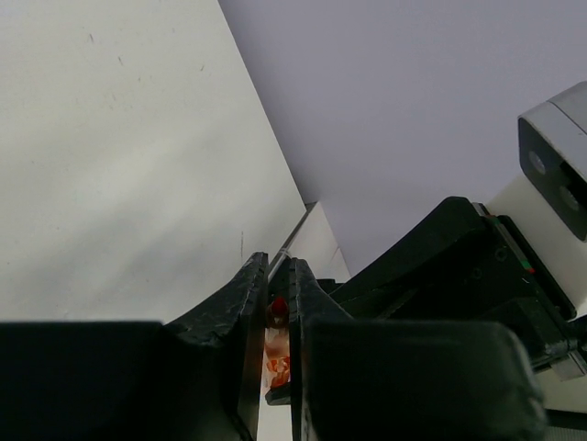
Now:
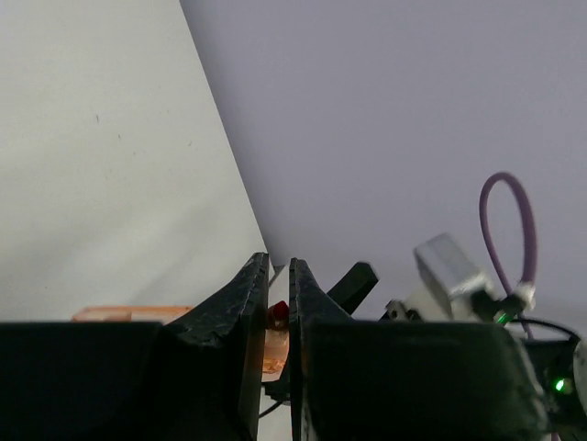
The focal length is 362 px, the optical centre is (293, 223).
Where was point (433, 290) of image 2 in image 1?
moved
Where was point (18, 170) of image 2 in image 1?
[7, 98]
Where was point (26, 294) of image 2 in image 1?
[37, 236]
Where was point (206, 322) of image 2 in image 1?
on the gripper
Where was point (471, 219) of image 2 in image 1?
hidden
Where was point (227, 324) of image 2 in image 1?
on the gripper
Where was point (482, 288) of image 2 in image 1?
moved
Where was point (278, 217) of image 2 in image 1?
[306, 148]
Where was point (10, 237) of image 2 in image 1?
[10, 174]
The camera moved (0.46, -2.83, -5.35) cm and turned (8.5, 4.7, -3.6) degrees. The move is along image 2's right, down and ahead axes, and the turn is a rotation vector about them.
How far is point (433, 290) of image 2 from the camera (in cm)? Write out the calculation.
Match in image 1: it moved, so can't triangulate
Estimated depth ≈ 23.0 cm
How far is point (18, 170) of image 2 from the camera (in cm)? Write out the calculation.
Match in image 1: (7, 98)
Lens distortion: small
With the camera's turn undone = (7, 98) rotated by (-8.5, -4.7, 3.6) degrees = (-23, 130)
Parallax in x = -23 - 18 = -41 px
Pixels from centre = -23 - 293 = -316 px
Depth = (focal length * move right - pixels from centre * move ahead) / parallax = (362 * 0.46 - (-316) * (-5.35)) / (-41) = (166.52 - 1690.6) / (-41) = -1524.08 / (-41) = 37.2 cm
